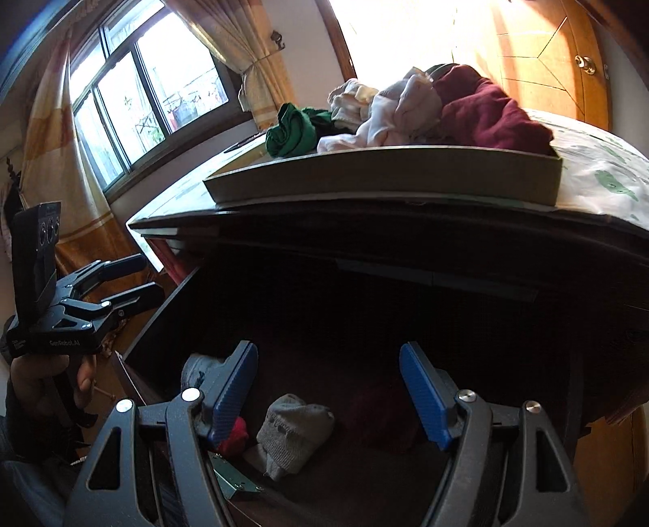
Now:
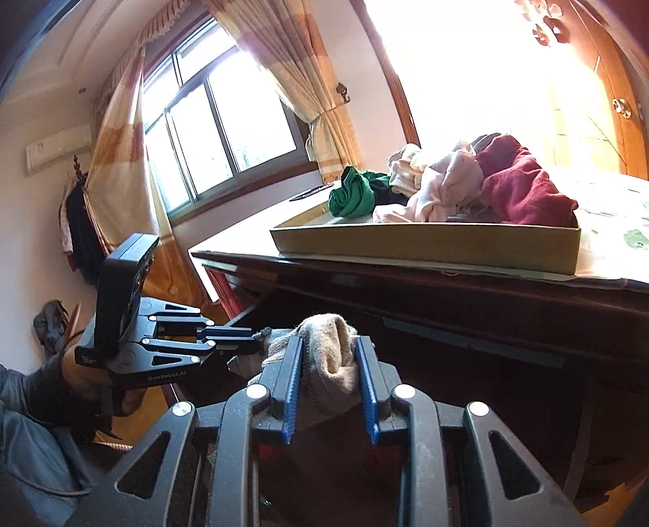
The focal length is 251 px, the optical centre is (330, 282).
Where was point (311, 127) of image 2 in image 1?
[243, 77]
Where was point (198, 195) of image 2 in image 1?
[131, 165]
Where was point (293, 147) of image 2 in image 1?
[225, 100]
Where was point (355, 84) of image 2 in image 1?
[290, 30]
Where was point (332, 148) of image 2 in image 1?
[266, 95]
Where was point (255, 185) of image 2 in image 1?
[188, 144]
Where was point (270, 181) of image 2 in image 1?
[203, 138]
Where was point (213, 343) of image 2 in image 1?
moved
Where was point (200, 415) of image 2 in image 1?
on the gripper
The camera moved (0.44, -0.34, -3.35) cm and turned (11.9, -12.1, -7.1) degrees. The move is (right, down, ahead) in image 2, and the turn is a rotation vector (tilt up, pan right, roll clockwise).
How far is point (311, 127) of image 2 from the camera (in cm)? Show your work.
Match in image 1: (243, 77)
Lens distortion: too large to triangulate
Estimated depth ~ 109.4 cm
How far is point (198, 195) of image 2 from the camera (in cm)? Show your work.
Match in image 1: (131, 165)
Lens distortion: too large to triangulate
Estimated depth ~ 172.2 cm
